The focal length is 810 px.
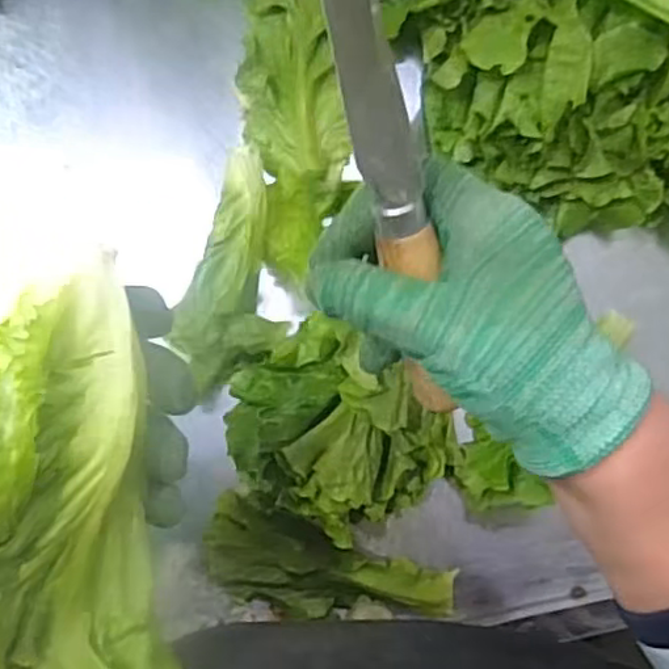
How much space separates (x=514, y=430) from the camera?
0.286 meters

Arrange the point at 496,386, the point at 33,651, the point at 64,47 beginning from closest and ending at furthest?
1. the point at 33,651
2. the point at 496,386
3. the point at 64,47

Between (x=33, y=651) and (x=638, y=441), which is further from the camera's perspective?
(x=638, y=441)

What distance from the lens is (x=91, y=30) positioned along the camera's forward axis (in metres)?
0.509

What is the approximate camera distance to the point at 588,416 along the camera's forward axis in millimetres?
279

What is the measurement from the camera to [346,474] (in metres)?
0.404

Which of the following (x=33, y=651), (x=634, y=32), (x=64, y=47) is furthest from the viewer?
(x=64, y=47)

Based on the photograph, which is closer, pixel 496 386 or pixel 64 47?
pixel 496 386

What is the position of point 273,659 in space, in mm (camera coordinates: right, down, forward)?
(-21, 114, 274)

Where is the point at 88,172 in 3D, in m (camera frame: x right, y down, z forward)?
(-0.150, -0.098, 0.487)

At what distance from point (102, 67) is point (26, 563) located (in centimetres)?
35.9

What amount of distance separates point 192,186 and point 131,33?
4.38 inches

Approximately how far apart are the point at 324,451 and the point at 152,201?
19.3 cm

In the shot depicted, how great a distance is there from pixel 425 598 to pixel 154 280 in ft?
0.792

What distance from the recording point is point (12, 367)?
229mm

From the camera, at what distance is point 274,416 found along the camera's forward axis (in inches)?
15.58

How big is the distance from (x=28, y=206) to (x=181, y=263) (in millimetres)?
100

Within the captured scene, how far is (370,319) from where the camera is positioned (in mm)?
281

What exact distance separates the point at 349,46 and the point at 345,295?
8.0cm

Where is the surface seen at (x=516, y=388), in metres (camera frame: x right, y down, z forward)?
(0.060, 0.019, 0.276)

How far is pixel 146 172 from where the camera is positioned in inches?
19.36

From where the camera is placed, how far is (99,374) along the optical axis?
9.94 inches

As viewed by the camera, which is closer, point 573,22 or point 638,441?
point 638,441
